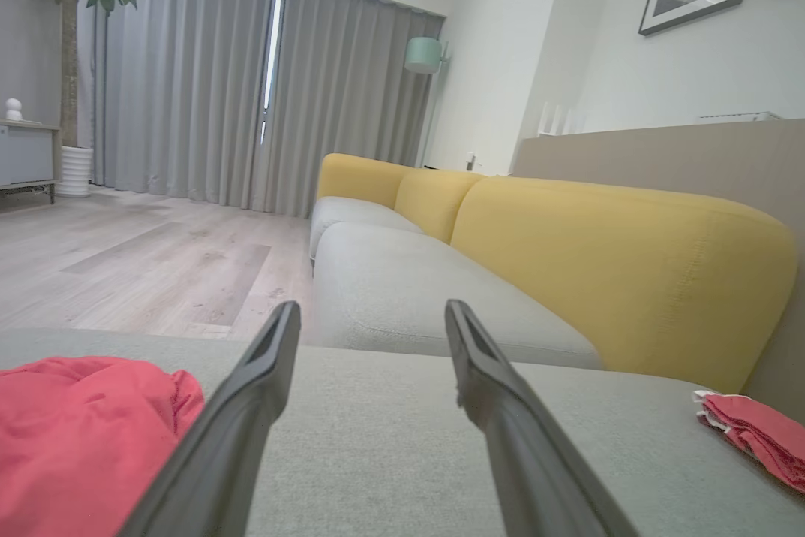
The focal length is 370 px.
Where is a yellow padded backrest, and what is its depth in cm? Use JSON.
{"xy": [661, 267], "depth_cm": 70.9}
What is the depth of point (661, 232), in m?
0.726
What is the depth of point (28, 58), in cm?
230.0
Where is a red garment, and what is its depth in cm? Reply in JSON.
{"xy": [31, 445], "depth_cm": 19.0}
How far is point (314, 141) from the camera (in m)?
3.471
